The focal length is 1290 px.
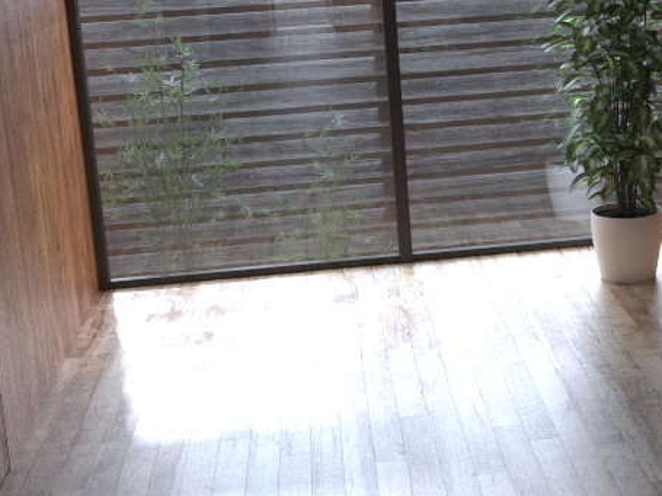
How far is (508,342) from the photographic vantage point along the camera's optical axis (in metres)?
4.22

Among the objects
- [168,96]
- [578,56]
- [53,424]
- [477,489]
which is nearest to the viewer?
[477,489]

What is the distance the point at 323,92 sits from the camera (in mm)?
5023

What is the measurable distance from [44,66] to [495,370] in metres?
1.82

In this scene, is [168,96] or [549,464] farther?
[168,96]

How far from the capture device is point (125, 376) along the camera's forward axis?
14.0 ft

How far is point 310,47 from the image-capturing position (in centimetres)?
497

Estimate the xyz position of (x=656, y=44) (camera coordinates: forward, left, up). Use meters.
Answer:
(4.33, -1.12, 0.70)

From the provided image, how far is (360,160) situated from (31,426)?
1751 mm

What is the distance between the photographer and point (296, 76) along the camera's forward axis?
5.01m

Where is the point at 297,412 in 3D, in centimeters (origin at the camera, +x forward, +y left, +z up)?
(383, 9, -47)

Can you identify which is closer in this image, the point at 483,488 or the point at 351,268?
the point at 483,488

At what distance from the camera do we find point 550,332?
14.0 feet

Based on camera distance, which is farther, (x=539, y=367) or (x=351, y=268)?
(x=351, y=268)

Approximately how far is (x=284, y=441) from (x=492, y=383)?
67 centimetres

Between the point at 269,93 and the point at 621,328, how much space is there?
167cm

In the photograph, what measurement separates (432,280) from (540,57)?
976 mm

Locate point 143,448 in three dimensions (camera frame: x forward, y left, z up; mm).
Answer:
(3695, 509, -548)

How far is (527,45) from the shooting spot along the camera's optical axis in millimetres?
4988

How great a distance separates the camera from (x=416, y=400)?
382 centimetres

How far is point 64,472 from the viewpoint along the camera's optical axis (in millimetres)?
3600

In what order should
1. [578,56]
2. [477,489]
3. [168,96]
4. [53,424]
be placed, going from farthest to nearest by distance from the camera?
[168,96], [578,56], [53,424], [477,489]

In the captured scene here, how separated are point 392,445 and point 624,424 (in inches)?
25.2
